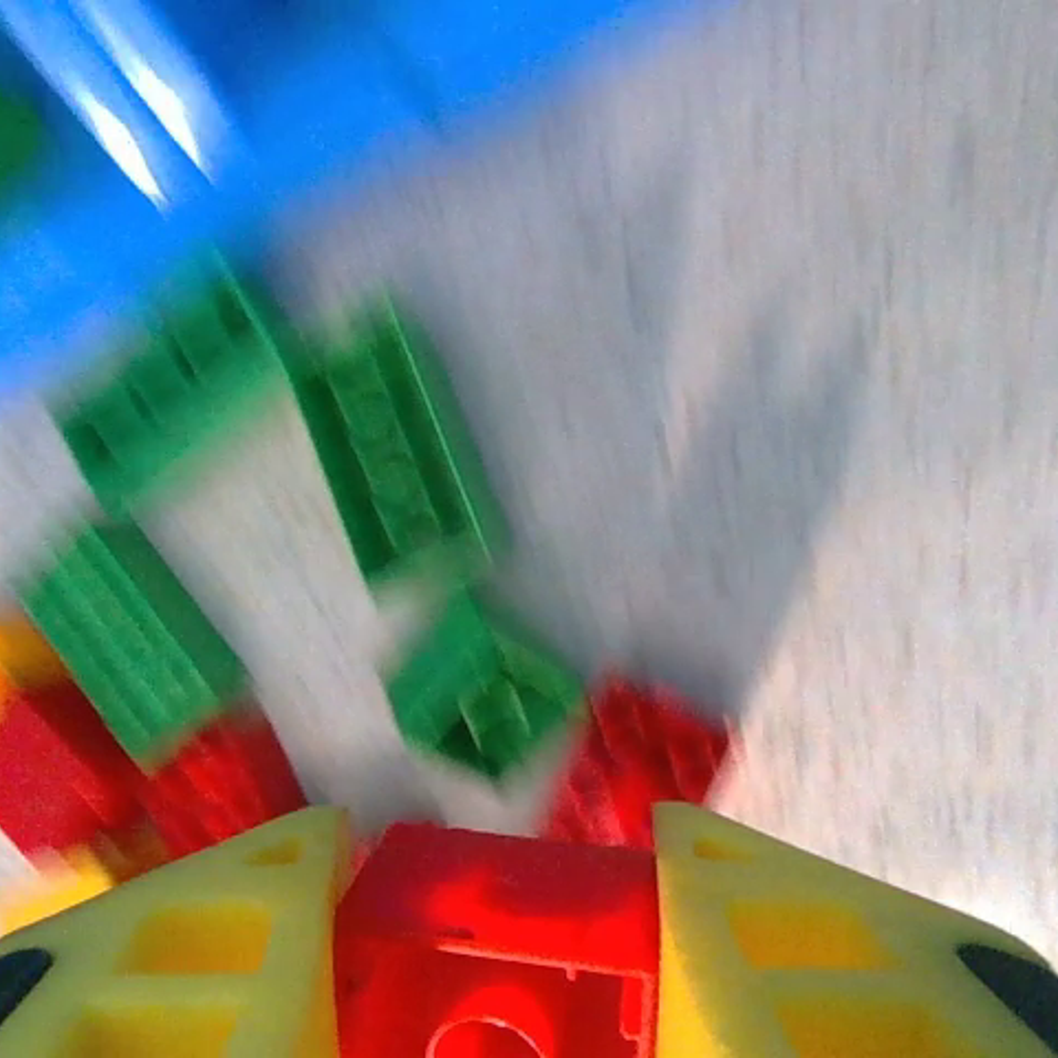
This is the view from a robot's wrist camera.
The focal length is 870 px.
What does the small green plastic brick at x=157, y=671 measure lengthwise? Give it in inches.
It measures roughly 2.4 in.
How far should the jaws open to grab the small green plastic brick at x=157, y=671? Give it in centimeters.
That'd be about 3.6 cm.
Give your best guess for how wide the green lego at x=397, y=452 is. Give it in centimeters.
Something like 3.4 cm.
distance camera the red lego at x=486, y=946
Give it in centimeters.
The red lego at x=486, y=946 sits about 6.9 cm away.
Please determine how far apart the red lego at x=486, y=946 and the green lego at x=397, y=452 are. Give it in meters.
approx 0.141 m
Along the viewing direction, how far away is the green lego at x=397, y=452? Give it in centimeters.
That's 19.9 cm.
